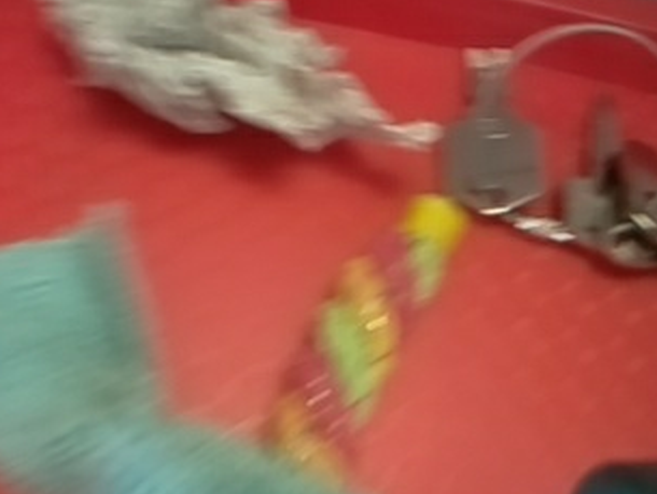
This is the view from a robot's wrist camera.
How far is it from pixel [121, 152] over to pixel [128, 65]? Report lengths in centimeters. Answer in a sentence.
Taking depth into account, pixel [121, 152] and pixel [128, 65] are 2.1 centimeters apart.
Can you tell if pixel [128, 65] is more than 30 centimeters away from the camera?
No.
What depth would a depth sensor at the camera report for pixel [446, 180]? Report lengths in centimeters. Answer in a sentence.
The estimated depth of pixel [446, 180] from the camera is 16.8 centimeters.
